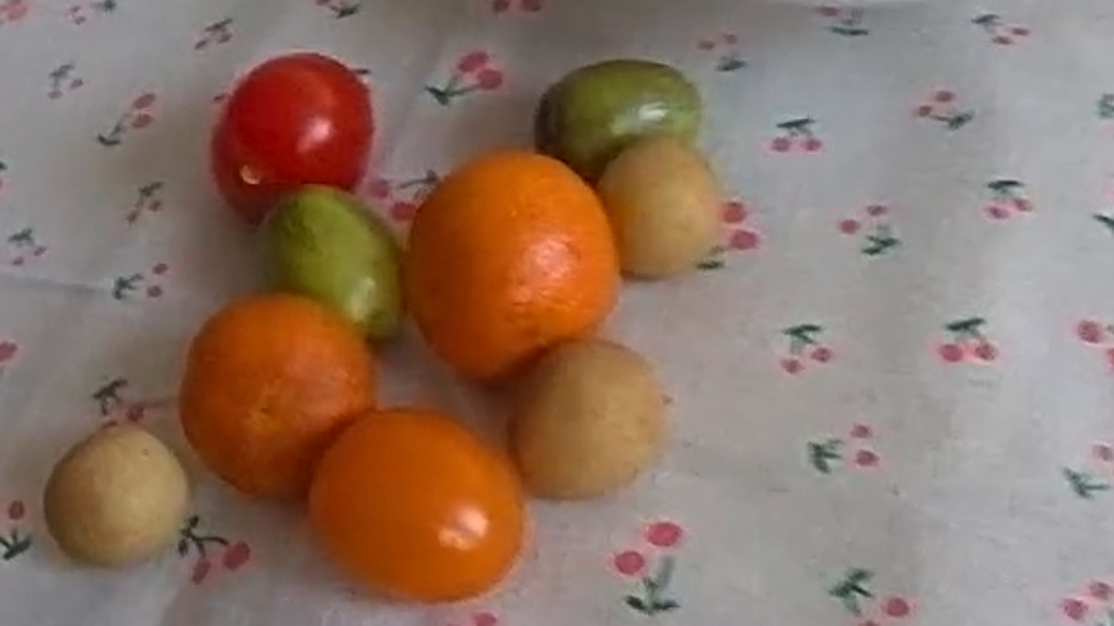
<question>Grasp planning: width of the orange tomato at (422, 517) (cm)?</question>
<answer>3.8 cm</answer>
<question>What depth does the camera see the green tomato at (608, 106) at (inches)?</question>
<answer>11.2 in</answer>
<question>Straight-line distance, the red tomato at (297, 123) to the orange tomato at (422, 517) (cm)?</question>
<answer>9.8 cm</answer>
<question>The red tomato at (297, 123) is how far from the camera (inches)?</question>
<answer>10.9 in</answer>
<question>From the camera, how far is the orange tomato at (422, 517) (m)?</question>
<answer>0.226 m</answer>
